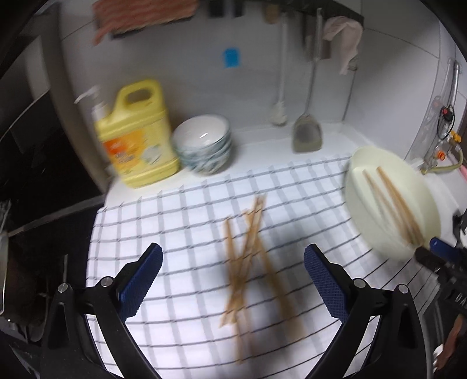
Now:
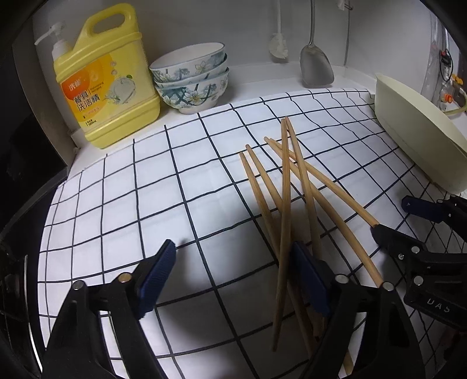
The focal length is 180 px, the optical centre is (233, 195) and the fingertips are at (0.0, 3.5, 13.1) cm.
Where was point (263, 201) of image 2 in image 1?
[229, 255]
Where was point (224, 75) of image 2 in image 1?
[226, 152]
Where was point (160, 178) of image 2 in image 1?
[176, 229]
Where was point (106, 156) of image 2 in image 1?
[139, 199]
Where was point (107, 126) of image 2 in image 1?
[139, 176]
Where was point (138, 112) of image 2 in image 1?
[162, 170]
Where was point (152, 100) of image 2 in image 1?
[172, 162]
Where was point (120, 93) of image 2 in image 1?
[150, 157]
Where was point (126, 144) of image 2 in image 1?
[154, 194]
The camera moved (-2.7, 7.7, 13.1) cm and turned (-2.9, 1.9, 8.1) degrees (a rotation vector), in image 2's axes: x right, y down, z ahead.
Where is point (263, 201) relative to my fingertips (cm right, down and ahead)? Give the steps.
In image 1: (229, 255)
Lens distortion: too large to triangulate
Depth by eye ≈ 14.6 cm
Right of the camera = (x - centre x) × depth / focal length = (263 - 233) × 14.6 / 180 = 2.4 cm
Down from the camera = (y - centre y) × depth / focal length = (201 - 195) × 14.6 / 180 = 0.5 cm
From the fingertips = (right, down, depth) - fingertips = (2.4, 0.5, 14.6) - (0.0, 3.5, 13.1) = (2.4, -3.0, 1.5) cm
Between the fingers? no
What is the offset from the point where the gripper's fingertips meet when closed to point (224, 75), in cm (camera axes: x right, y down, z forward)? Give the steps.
In image 1: (226, 152)
Lens distortion: too large to triangulate
Depth by eye ≈ 21.7 cm
Right of the camera ≈ -1.3 cm
Down from the camera ≈ -17.2 cm
From the fingertips = (right, down, depth) - fingertips = (-1.3, -17.2, 21.7) - (0.0, 3.5, 13.1) = (-1.3, -20.7, 8.6) cm
Between the fingers? no
